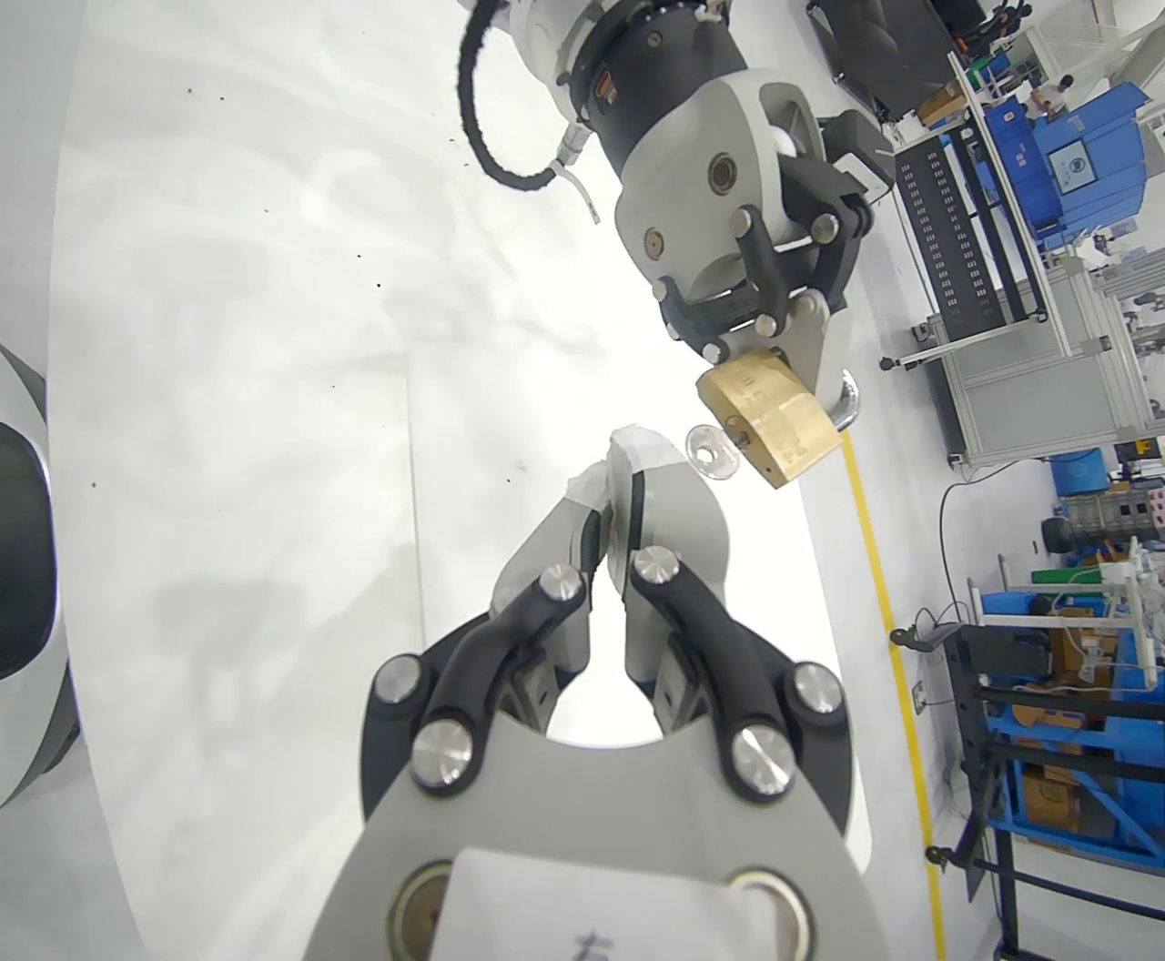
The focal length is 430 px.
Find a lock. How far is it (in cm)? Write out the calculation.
Location: (768, 418)
Endpoints: (729, 360), (810, 467)
Apparent span = sqrt((810 - 729)^2 + (467 - 360)^2) = 134 px
True span: about 4.7 cm
Depth = focal length * true span / apparent span = 430 * 4.7 / 134 = 15.1 cm
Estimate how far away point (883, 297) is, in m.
2.641
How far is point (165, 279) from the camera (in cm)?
22.6
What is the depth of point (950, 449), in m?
2.747
